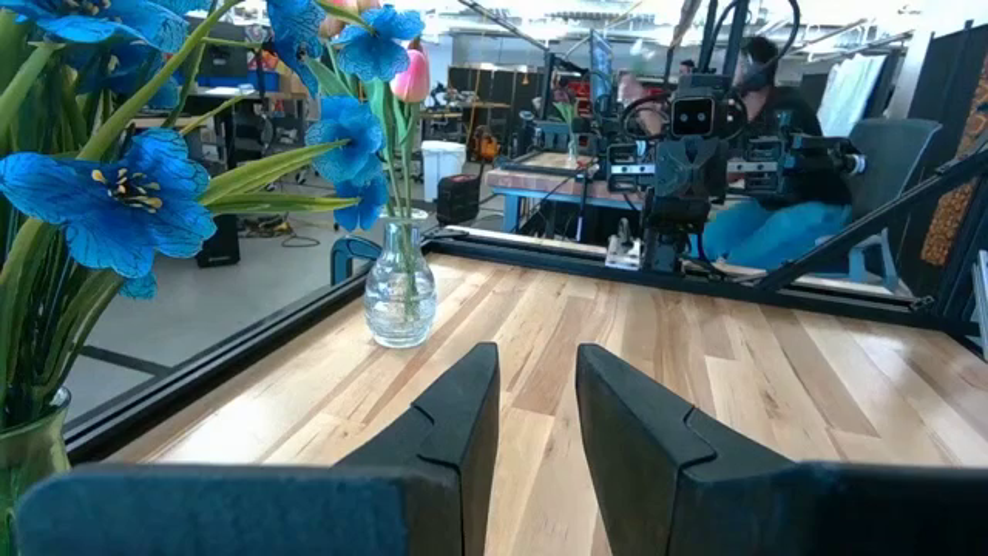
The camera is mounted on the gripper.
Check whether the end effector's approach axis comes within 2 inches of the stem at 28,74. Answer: no
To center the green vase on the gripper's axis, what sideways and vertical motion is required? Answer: left by 6.6 inches and down by 2.1 inches
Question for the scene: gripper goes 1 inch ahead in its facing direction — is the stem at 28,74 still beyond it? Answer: yes
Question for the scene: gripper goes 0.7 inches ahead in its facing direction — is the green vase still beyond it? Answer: yes
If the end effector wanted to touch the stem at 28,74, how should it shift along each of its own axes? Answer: left by 5.5 inches, up by 2.5 inches and forward by 2.0 inches
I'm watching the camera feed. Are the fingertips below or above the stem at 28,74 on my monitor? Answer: below
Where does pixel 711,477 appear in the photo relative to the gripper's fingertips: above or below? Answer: below
